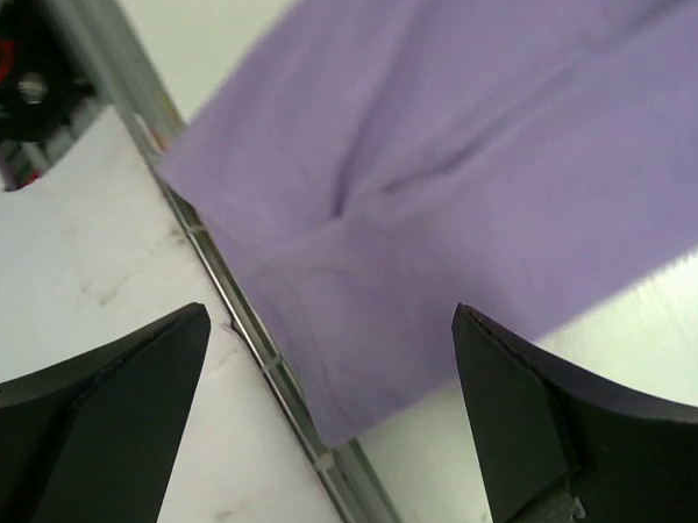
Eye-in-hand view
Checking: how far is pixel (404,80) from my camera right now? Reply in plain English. About 225 mm from the camera.
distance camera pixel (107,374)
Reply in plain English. 87 mm from the camera.
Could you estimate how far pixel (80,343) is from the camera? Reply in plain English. Pixel (80,343) sits about 318 mm away.
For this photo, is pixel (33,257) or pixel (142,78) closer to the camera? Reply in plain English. Pixel (142,78) is nearer the lens.
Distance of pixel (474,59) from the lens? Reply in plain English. Pixel (474,59) sits about 212 mm away.
